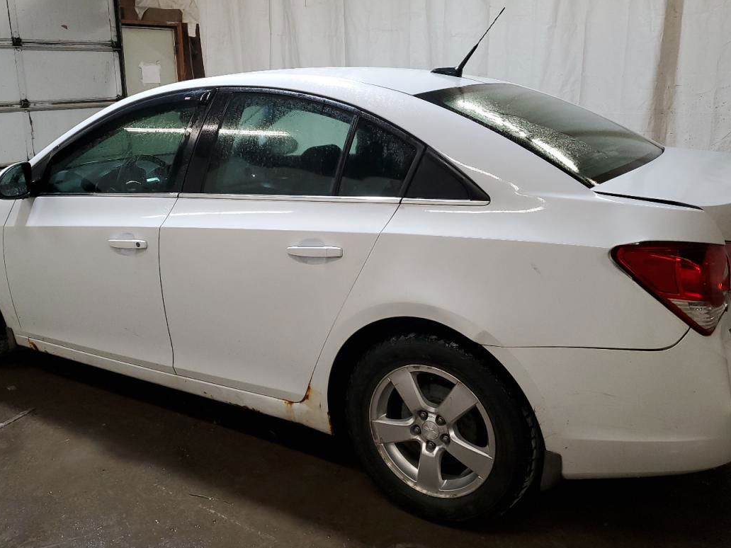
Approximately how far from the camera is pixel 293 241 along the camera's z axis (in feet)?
7.12

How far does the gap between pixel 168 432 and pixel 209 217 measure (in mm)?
1021

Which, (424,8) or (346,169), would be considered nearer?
(346,169)

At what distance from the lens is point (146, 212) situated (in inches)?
99.7

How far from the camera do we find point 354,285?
209cm

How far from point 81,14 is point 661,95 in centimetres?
606

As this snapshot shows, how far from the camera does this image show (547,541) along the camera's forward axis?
2140mm

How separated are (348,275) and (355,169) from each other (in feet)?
1.16

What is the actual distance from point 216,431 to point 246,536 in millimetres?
711

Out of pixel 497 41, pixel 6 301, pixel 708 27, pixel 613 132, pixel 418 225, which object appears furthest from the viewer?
pixel 497 41

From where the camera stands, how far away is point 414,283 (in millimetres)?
1981

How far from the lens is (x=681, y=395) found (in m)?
1.75

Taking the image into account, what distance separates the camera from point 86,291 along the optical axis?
2.75 m

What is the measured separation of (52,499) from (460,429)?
4.85 feet

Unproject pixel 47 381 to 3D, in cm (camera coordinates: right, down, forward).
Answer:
(-158, 54, 331)

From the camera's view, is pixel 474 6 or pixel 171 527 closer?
pixel 171 527

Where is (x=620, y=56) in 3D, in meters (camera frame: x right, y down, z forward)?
(1.70, -1.46, 4.50)

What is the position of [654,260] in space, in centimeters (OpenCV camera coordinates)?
(73, -4, 173)

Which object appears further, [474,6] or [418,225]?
[474,6]

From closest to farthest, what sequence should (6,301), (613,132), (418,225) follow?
(418,225) → (613,132) → (6,301)

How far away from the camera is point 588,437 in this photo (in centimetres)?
187

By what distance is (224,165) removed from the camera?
2443 mm

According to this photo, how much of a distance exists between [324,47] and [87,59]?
126 inches
